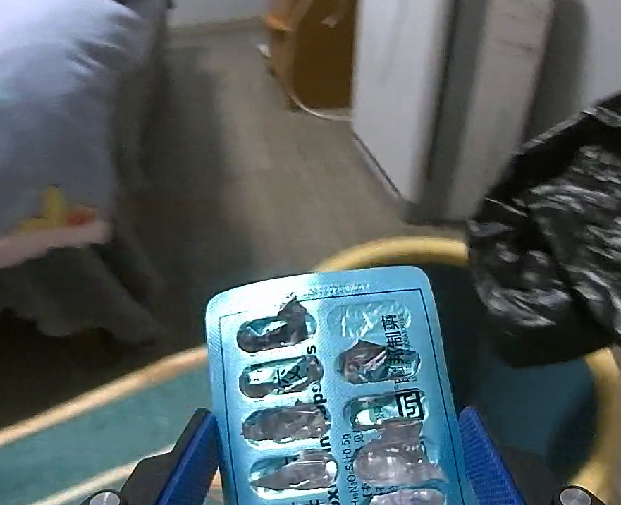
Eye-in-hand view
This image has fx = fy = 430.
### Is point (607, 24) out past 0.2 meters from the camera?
yes

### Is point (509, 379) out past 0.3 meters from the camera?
yes

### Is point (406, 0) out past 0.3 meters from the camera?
yes

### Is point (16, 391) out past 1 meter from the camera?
no

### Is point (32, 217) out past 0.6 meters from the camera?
no

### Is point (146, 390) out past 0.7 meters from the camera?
no

